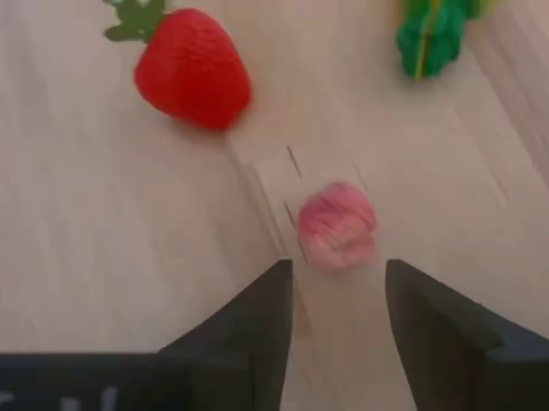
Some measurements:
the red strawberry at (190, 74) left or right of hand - left
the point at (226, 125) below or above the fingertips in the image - above
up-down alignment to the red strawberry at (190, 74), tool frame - 0.054 m up
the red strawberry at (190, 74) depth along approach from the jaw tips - 0.046 m
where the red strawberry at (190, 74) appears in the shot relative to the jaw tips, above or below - above
